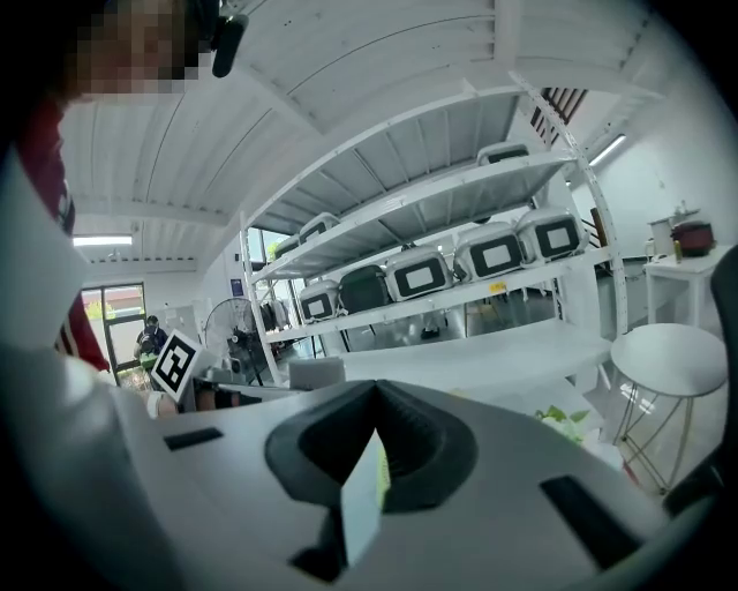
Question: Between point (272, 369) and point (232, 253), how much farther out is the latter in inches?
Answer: About 102.3 inches.

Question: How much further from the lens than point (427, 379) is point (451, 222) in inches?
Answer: About 13.1 inches.

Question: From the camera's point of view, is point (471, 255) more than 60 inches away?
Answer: No.

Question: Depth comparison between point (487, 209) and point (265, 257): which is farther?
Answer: Point (265, 257).

